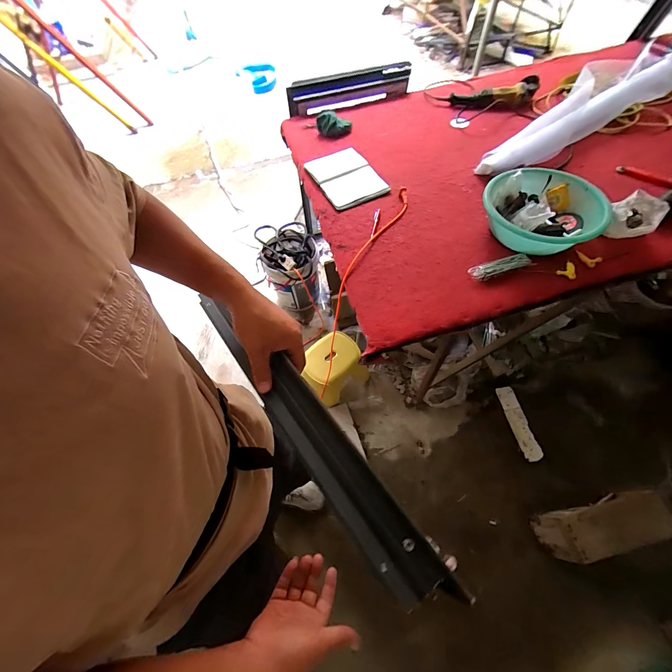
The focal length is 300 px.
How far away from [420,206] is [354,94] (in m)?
0.692

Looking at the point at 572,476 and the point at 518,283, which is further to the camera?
the point at 572,476

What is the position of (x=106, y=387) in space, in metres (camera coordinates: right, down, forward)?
(-0.167, 0.037, 0.219)

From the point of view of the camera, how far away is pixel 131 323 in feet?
0.795

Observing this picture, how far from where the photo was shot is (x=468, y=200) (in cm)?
99.9

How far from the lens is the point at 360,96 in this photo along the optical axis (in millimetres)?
1289

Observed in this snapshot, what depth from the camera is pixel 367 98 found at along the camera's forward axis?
1.313 m

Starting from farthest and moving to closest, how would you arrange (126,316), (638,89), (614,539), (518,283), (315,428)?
(638,89)
(614,539)
(518,283)
(315,428)
(126,316)

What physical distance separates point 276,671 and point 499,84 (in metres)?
1.863

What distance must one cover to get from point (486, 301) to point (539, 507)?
995 millimetres

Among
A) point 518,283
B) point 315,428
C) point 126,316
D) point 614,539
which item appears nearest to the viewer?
point 126,316

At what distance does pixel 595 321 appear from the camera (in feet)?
4.369

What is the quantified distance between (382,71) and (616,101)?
0.916m

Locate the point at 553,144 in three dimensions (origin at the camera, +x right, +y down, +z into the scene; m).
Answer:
(0.756, -0.665, 1.048)

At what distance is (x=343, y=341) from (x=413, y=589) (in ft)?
3.787

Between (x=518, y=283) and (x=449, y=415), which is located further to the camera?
(x=449, y=415)

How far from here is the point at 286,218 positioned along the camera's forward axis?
7.146ft

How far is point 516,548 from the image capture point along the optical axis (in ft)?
4.068

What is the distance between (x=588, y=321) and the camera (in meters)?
1.318

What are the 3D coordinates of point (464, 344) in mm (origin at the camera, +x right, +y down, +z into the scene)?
(632, 43, 1487)

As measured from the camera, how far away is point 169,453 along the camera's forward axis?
27.5cm

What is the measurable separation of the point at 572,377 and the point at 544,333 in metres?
0.310

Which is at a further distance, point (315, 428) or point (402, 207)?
point (402, 207)
